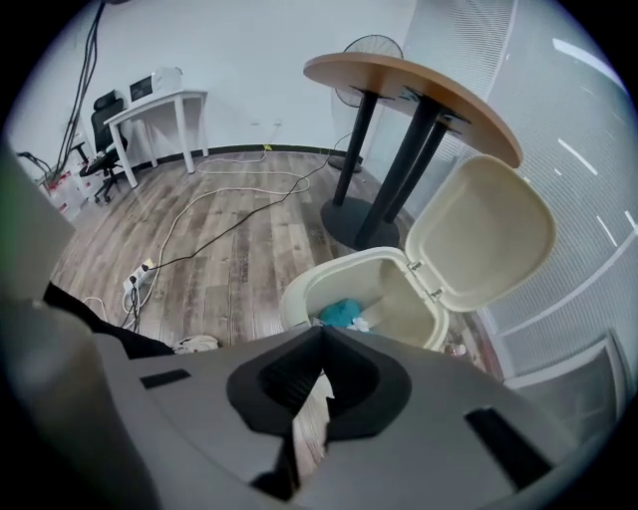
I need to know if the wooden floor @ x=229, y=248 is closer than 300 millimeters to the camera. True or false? false
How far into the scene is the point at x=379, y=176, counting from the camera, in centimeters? 148.2 centimeters
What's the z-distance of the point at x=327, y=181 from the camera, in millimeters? 1201 millimeters
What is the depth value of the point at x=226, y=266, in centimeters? 60.8 centimeters
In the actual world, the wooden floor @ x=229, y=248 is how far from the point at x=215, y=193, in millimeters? 553 millimeters
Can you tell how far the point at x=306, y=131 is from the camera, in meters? 1.402 meters
